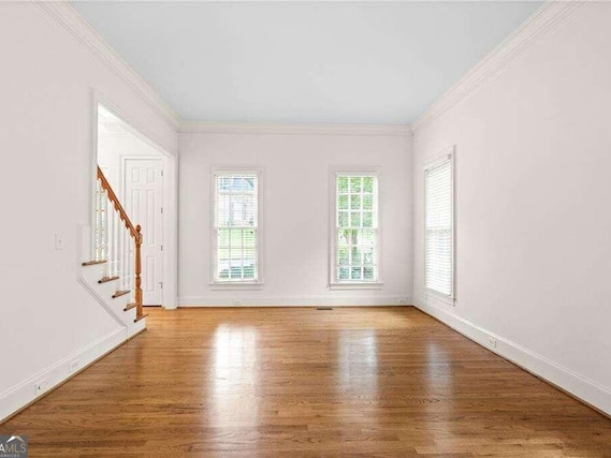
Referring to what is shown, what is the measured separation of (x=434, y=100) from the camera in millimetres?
5220

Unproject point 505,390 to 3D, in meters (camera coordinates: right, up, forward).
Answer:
(1.54, -1.25, 2.94)

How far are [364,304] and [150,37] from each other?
190 inches

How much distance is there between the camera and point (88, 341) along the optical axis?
3.50 metres

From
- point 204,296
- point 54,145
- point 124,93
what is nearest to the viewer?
point 54,145

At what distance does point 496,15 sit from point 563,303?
7.97 feet

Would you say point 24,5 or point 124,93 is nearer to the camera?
point 24,5

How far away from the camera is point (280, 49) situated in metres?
3.75

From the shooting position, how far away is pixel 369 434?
229cm

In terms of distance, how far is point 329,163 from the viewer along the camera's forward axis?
20.9 ft

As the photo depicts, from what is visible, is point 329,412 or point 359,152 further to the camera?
point 359,152

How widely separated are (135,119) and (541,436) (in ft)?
15.8

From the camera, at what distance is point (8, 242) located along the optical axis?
2.48m

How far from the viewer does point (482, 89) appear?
420 cm

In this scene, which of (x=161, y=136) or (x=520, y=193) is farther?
(x=161, y=136)

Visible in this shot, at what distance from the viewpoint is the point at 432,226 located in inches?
224

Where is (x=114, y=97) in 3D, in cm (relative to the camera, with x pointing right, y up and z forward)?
(-203, 140, 402)

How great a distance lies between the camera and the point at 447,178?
5.14m

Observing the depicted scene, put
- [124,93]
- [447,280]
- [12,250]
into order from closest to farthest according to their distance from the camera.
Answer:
1. [12,250]
2. [124,93]
3. [447,280]

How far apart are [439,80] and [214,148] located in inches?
141

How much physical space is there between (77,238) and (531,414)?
3.78 metres

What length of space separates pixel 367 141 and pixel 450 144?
1.71 m

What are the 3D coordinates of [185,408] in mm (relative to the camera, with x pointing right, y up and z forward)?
(-835, -1245, 2627)
